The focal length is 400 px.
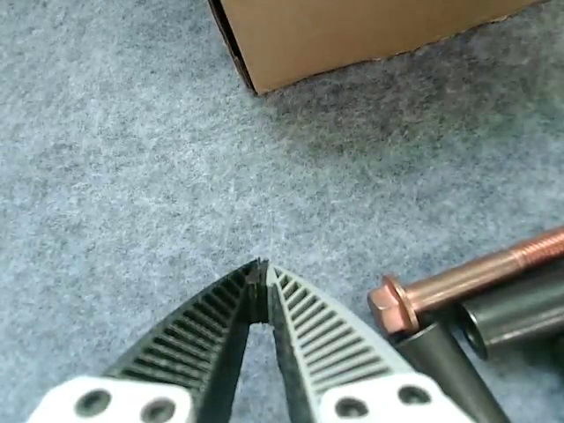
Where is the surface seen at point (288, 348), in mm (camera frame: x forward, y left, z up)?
(99, -3, -35)

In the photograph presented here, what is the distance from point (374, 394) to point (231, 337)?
0.04 metres

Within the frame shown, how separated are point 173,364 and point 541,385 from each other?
0.12m

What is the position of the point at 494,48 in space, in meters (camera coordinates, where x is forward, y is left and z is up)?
(0.151, -0.083, 0.060)

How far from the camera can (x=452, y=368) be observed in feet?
0.37

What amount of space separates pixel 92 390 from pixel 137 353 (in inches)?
0.58

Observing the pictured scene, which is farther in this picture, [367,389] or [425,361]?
[425,361]

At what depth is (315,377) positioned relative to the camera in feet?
0.27

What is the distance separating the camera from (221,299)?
10.9 centimetres

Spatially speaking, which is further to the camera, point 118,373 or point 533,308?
point 533,308

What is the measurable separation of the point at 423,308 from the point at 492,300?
21mm

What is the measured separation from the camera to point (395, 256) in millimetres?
139

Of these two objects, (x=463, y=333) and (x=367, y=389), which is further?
(x=463, y=333)

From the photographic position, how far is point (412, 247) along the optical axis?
0.457ft

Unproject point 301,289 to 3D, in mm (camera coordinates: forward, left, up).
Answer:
(110, -7, -23)

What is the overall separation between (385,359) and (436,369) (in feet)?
0.12

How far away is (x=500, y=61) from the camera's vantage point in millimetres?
150

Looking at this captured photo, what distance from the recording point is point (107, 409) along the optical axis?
0.07 meters

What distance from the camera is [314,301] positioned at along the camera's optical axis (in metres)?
0.11

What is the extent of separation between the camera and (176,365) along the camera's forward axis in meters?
0.09

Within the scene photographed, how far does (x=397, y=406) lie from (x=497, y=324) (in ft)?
0.21
